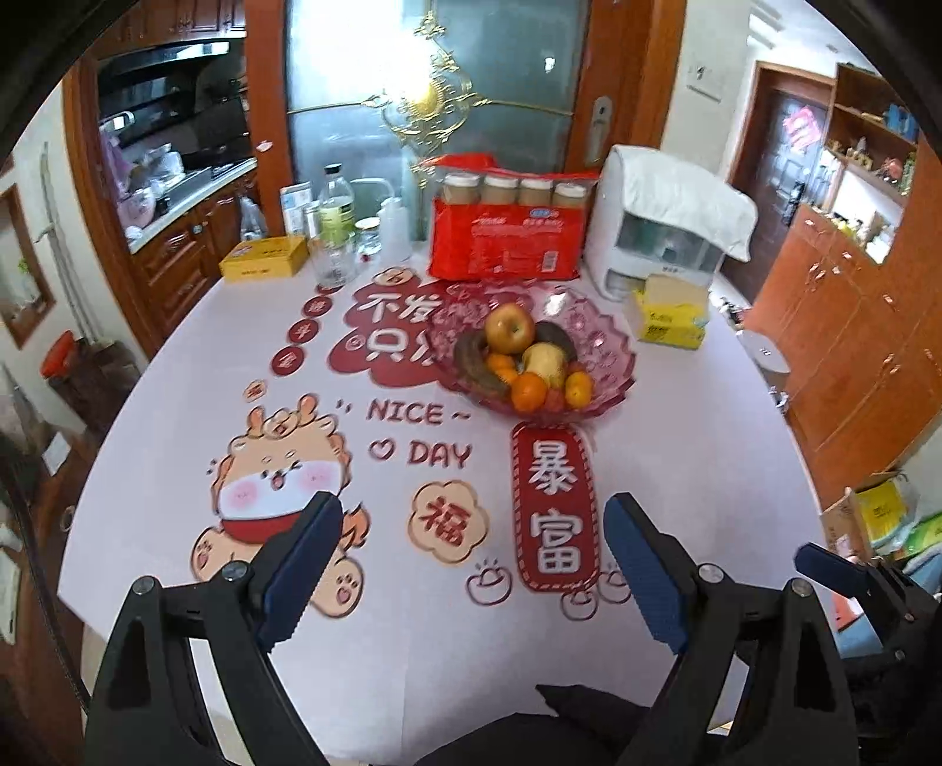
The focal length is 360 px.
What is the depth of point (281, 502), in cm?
35.1
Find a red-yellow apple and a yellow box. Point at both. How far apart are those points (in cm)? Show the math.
Red-yellow apple: pixel (508, 328), depth ≈ 43.8 cm
Yellow box: pixel (276, 256), depth ≈ 61.1 cm
Gap in the image plane ≈ 47.6 cm
Depth gap = 61.1 - 43.8 = 17.3 cm
Total distance = √(gap in the image plane² + depth gap²) = √(47.6² + 17.3²) = 50.6 cm
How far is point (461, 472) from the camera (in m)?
0.398
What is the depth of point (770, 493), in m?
0.389
